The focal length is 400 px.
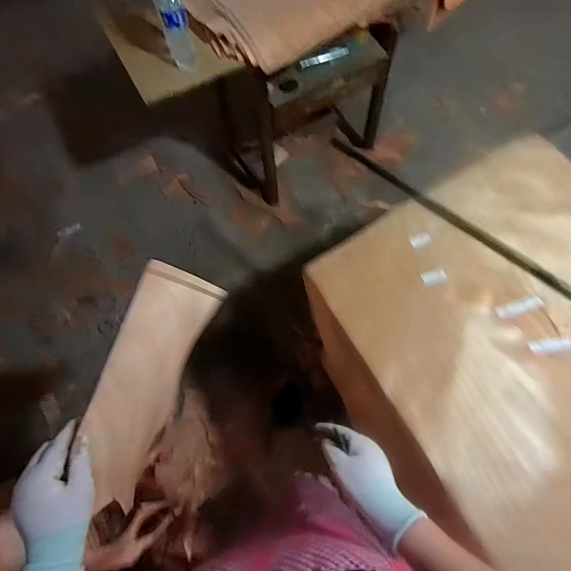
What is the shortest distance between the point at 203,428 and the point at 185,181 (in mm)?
1128

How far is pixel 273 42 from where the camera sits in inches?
42.79

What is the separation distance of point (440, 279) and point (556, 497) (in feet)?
1.208

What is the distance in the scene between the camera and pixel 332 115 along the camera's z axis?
1913mm

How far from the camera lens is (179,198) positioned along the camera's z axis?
188.2 cm

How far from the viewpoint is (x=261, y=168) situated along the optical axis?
169.3 cm

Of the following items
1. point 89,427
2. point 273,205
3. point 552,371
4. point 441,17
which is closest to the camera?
point 89,427

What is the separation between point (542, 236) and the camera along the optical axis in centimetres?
73.5

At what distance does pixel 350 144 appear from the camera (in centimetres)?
180.8

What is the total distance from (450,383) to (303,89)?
1063 millimetres

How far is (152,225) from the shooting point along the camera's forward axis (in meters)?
1.893

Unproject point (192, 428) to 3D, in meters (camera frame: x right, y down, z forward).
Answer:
(-0.334, 0.510, 1.406)

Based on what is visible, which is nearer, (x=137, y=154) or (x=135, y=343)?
(x=135, y=343)

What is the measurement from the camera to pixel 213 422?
1402 millimetres

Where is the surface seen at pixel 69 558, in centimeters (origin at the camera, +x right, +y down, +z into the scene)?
(-22.8, 28.8, 41.2)

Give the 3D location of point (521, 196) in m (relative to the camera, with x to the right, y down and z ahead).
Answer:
(0.447, -0.169, 0.756)

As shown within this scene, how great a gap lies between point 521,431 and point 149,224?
67.45 inches

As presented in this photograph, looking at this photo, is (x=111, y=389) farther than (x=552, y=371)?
No

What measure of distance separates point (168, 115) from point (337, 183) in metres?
0.876

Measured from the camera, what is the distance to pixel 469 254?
0.722 m

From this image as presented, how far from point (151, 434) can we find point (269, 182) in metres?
1.296

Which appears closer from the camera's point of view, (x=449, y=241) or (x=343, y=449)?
(x=343, y=449)

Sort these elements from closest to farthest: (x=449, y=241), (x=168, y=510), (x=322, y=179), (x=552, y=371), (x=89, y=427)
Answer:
(x=89, y=427) < (x=552, y=371) < (x=449, y=241) < (x=168, y=510) < (x=322, y=179)
